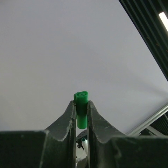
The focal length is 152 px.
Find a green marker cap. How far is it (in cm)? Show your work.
Pixel: (82, 108)
Opposite edges: (81, 91), (81, 129)
Size in pixels = 129 - 91 = 38 px
Actual size: about 3.8 cm
Depth = focal length * actual size / size in pixels = 152 * 3.8 / 38 = 15.2 cm
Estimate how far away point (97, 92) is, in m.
0.860
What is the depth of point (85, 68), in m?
0.837
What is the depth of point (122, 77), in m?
0.873
